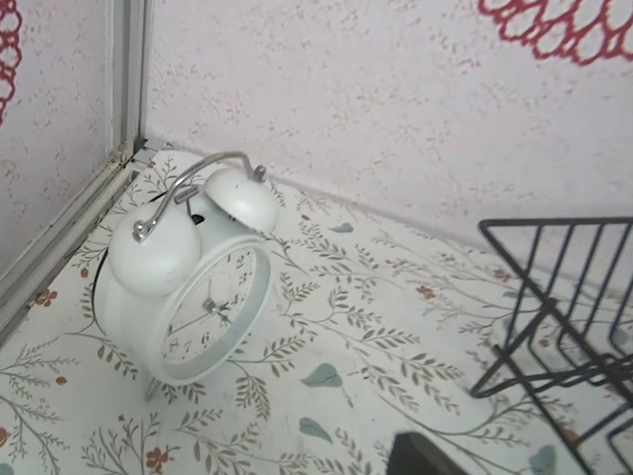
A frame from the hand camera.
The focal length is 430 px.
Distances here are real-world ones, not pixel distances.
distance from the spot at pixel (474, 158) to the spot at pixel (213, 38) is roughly twenty-nine centimetres
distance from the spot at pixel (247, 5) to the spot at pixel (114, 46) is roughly fifteen centimetres
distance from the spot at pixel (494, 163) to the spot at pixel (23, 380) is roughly forty-six centimetres
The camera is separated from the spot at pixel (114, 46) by forty-one centimetres.
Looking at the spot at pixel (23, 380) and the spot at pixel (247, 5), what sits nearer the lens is the spot at pixel (23, 380).
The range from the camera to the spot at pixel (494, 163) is fifty centimetres.
